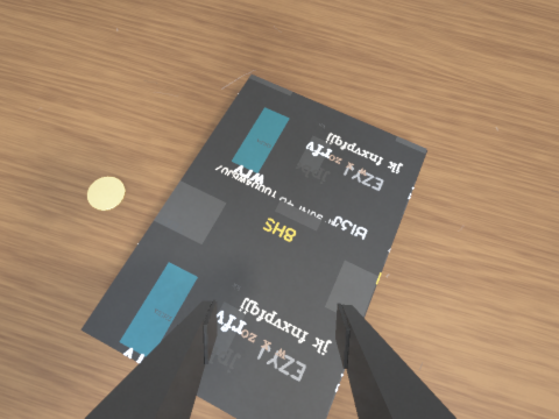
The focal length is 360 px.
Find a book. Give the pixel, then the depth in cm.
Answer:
(267,250), 21.6 cm

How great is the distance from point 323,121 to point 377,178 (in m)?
0.056

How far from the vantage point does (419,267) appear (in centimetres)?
24.7

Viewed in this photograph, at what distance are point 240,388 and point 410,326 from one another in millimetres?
115

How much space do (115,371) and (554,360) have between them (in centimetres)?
27.1

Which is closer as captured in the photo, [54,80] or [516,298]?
[516,298]

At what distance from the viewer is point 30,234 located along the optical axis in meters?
0.236

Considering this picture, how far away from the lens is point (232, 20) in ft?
1.050

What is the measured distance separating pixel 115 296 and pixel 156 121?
0.139 meters

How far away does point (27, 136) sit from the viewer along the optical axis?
0.263 m

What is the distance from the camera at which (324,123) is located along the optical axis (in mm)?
253

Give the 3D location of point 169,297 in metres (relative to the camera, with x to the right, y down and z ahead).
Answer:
(-0.062, 0.050, 0.202)

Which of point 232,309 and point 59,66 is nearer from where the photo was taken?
point 232,309

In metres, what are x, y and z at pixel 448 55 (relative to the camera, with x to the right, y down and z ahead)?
(0.150, -0.136, 0.321)

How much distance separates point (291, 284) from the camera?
209 mm

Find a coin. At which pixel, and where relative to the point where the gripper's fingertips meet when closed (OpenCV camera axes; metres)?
(106, 193), offset (-0.120, -0.049, 0.124)

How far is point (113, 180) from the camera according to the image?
253 millimetres

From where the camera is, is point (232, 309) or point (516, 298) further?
point (516, 298)

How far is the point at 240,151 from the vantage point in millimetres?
240
